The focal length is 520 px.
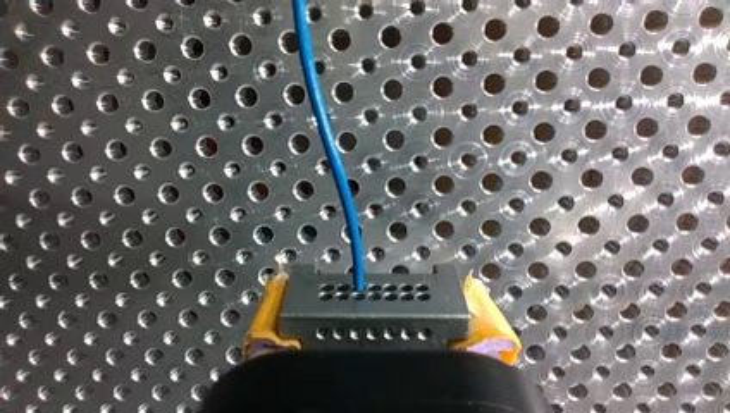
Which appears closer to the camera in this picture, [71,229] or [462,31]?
[462,31]

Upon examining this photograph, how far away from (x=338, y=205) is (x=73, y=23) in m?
0.131

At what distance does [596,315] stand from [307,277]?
0.530 feet

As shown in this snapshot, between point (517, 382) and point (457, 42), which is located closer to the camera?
point (517, 382)

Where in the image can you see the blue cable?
(327, 140)

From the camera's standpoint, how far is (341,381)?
0.253 feet

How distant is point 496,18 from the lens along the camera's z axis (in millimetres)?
200

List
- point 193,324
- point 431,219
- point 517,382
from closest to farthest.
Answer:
1. point 517,382
2. point 431,219
3. point 193,324

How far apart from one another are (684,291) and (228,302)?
20.3cm

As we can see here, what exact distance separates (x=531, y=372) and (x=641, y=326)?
5.2cm

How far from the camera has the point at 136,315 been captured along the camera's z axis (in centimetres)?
24.7

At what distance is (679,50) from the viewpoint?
202 millimetres

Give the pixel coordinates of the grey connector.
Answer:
(374,302)

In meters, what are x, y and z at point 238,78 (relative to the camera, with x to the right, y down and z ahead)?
(-0.053, -0.059, 0.213)

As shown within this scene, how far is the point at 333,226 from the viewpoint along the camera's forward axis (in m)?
0.228

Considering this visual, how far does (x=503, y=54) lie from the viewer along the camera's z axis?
20.4 cm

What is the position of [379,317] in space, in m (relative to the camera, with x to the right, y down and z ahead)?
(0.003, 0.020, 0.110)

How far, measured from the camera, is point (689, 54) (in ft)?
0.654

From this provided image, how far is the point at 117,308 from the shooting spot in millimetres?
246
